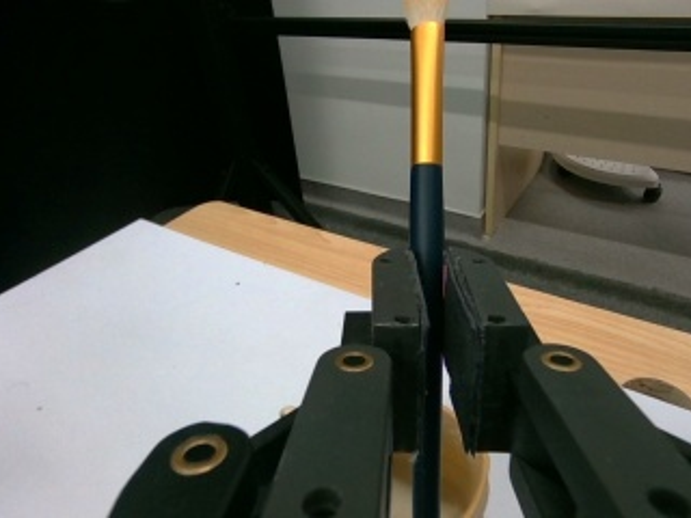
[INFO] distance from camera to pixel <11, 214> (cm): 112
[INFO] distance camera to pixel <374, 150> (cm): 160
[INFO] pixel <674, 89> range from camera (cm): 103
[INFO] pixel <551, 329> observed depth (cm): 37
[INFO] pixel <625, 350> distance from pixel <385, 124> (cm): 128
